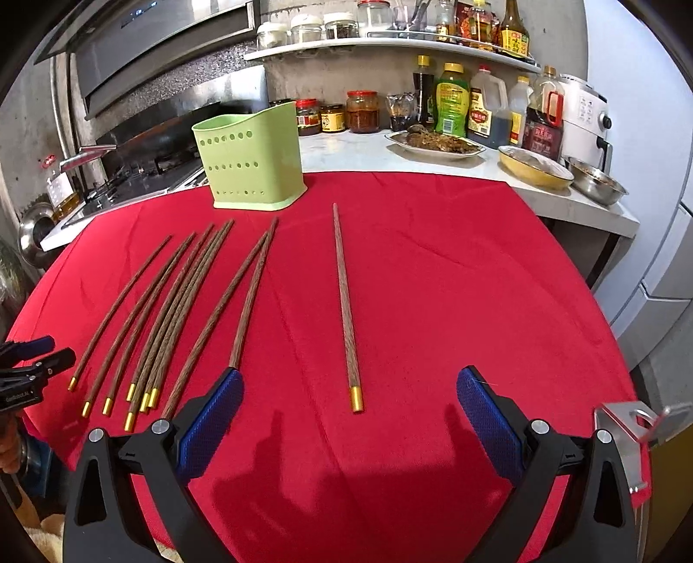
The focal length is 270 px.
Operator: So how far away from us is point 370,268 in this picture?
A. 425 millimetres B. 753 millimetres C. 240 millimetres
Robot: C. 240 millimetres
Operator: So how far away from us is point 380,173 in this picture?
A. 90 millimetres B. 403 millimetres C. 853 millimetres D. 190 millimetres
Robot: B. 403 millimetres
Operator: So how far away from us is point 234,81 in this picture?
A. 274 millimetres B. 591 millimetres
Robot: B. 591 millimetres
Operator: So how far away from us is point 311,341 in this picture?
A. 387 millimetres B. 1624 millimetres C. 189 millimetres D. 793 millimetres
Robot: C. 189 millimetres
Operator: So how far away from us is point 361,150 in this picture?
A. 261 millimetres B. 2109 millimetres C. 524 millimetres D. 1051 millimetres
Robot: C. 524 millimetres
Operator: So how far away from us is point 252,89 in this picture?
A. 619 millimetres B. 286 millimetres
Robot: A. 619 millimetres
